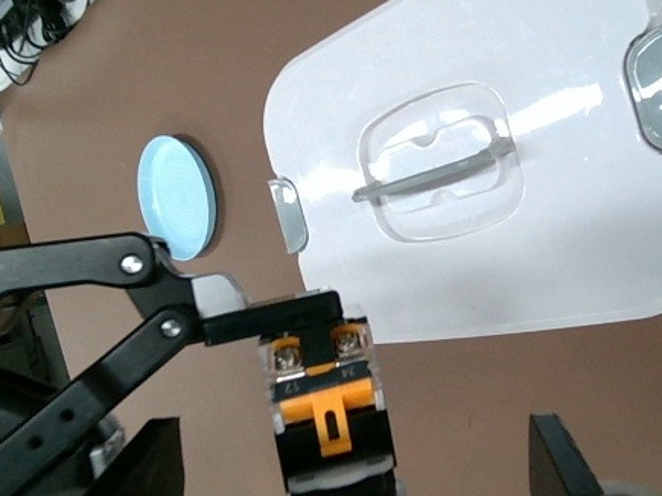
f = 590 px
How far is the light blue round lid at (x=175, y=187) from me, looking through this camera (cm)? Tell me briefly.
Roughly 83.5 cm from the viewpoint.
